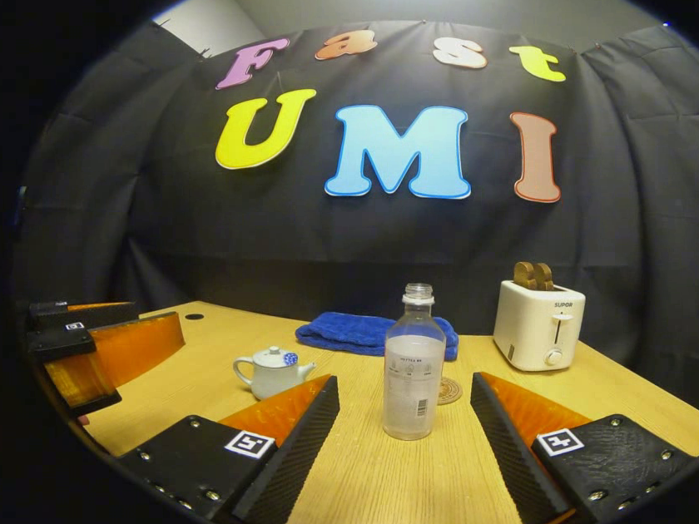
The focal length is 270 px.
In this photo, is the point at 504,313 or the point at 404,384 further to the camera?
the point at 504,313

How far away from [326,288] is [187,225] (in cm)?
49.7

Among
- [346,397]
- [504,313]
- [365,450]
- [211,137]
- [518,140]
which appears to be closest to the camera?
[365,450]

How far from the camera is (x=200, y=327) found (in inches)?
22.20

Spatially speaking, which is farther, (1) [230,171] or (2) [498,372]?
(1) [230,171]

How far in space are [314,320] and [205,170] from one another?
624mm

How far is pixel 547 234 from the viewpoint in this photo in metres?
0.52

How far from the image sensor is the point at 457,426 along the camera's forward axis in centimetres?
23.4

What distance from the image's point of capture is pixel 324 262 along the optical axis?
0.65 meters

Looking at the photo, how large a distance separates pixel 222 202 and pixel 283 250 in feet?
0.90

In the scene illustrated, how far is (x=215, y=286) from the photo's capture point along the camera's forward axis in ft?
2.41

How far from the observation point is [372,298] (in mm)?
625

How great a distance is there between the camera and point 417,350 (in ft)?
0.67

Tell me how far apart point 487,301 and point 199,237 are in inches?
32.86

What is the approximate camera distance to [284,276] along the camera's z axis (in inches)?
26.62

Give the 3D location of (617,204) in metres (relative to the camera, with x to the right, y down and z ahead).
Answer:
(0.733, -0.199, 0.428)

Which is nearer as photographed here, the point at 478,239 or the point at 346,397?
the point at 346,397

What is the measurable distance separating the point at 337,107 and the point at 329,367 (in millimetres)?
725

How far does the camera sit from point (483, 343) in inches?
20.17

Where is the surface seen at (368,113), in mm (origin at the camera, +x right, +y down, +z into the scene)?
(28, -454, 608)

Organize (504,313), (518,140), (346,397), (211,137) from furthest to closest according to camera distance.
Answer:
(211,137) > (518,140) > (504,313) > (346,397)

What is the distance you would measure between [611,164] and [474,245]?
1.849ft

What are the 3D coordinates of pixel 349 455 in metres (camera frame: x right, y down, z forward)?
(-0.014, 0.219, 0.198)
